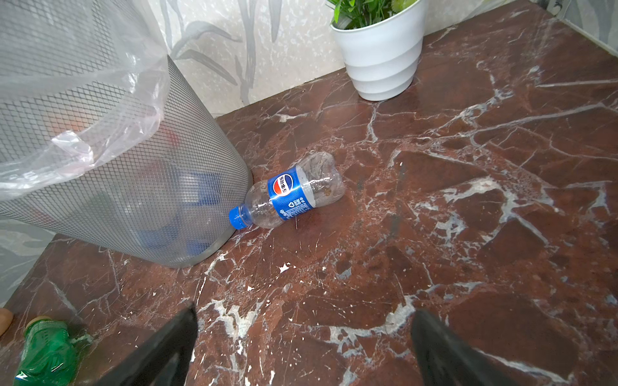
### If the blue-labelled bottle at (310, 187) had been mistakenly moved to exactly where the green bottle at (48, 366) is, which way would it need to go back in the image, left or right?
right

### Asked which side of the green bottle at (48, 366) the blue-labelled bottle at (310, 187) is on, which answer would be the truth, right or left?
right

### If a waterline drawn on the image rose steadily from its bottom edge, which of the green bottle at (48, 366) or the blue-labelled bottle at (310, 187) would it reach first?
the green bottle

